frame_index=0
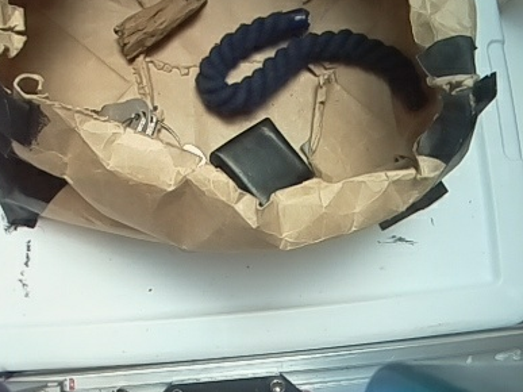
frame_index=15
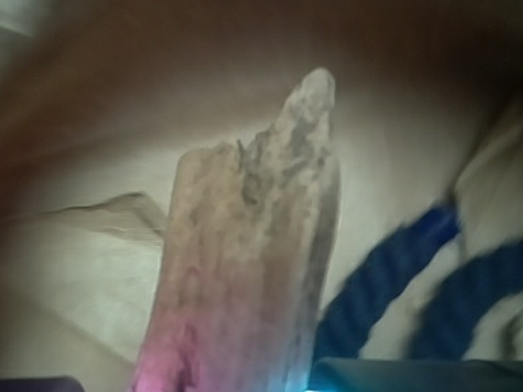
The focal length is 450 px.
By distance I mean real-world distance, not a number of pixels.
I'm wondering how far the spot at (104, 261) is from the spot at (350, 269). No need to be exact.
Estimated: 93 millimeters.
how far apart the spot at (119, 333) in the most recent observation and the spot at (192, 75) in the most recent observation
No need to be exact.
I'd say 100 millimeters.
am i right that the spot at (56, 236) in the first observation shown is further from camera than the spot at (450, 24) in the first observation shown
yes
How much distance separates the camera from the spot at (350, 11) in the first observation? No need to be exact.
The depth is 316 millimeters.
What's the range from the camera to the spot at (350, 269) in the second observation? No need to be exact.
The depth is 169 millimeters.
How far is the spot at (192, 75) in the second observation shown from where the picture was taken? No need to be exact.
About 163 millimeters.
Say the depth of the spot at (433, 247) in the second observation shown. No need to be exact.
I'd estimate 172 millimeters.
